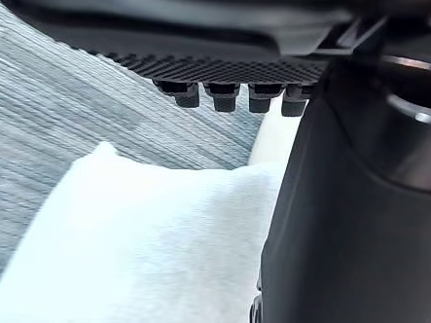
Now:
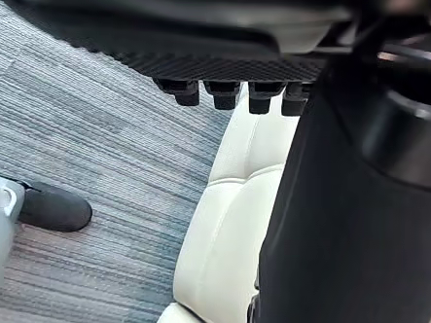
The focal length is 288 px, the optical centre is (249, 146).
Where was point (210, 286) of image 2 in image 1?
out of view
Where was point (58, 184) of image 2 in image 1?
hidden
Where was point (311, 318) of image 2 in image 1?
on the gripper
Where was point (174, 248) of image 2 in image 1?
hidden
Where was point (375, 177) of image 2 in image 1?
on the gripper
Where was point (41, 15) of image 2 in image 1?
on the gripper
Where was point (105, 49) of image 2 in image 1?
on the gripper
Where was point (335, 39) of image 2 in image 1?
on the gripper
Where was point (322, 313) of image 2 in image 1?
on the gripper
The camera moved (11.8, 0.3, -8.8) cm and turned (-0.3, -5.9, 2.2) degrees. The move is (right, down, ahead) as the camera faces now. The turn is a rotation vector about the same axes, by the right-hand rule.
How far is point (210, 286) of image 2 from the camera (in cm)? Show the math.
Same point in image 1: out of view, so can't triangulate
Depth ~ 39.3 cm
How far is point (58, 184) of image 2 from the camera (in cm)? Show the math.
Same point in image 1: hidden, so can't triangulate
Depth ~ 50.1 cm
